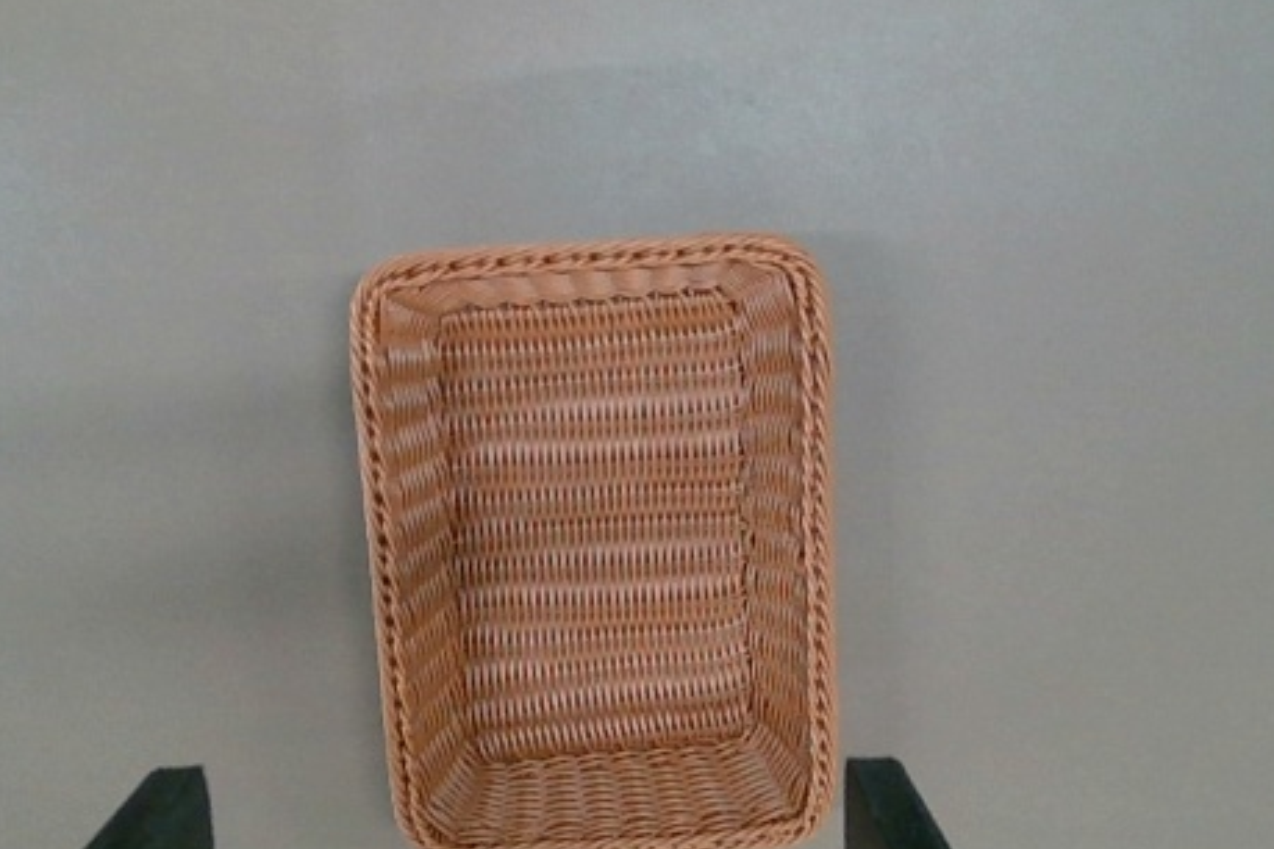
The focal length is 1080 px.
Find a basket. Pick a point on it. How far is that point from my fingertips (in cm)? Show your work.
Where the fingertips would meet: at (530, 781), depth ~ 16.4 cm
Basket: at (598, 420), depth ~ 61.5 cm
Ahead = object depth - fingertip depth = 61.5 - 16.4 = 45.1 cm
Right of the fingertips ~ 0.9 cm
Down from the fingertips ~ -4.2 cm
Total distance = sqrt(ahead**2 + right**2 + down**2) = sqrt(45.1**2 + 0.9**2 + (-4.2)**2) = 45.3 cm
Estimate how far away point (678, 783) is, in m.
0.631
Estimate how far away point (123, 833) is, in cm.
12.8
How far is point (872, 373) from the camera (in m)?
0.613
